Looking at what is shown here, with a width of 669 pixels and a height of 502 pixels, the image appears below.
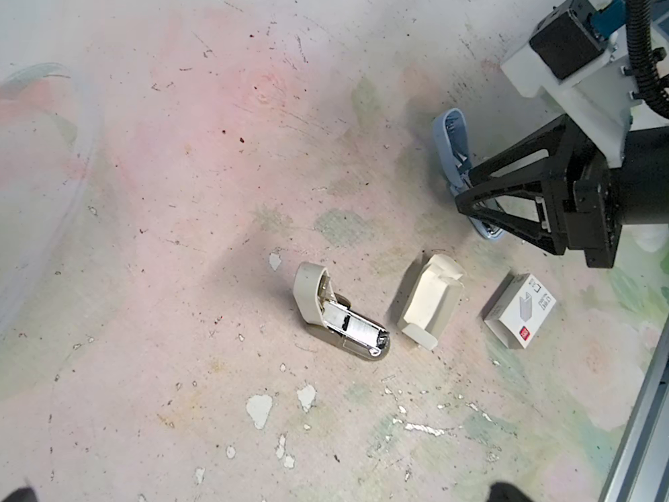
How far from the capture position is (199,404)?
0.962ft

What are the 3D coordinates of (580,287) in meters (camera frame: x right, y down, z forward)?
(0.215, 0.031, 0.451)

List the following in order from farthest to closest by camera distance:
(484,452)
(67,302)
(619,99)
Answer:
(484,452) > (619,99) > (67,302)

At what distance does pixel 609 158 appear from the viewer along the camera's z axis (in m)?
0.30

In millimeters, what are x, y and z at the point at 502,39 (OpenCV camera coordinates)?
(169, -206, 505)

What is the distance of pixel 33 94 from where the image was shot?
0.30 metres

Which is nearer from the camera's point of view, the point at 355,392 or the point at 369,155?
the point at 355,392

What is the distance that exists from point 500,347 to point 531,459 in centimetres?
7.9

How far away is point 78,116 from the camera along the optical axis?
0.31 metres

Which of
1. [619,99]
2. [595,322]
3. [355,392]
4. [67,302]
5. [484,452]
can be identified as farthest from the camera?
[595,322]

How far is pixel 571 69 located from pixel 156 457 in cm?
32.9

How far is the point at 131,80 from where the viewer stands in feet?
1.09

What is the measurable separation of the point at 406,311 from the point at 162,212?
19.8 centimetres

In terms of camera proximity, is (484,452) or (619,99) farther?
(484,452)

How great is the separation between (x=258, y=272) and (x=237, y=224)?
3.8cm

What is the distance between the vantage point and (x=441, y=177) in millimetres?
424

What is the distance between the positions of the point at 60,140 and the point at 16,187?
0.04 meters

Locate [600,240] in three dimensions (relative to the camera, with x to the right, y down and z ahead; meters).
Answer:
(0.159, -0.006, 0.309)

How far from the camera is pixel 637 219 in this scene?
313 mm

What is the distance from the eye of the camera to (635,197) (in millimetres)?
305

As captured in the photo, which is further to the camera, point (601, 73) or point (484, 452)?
point (484, 452)

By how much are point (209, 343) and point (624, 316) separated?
0.38 meters

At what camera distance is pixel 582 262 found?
1.510 feet
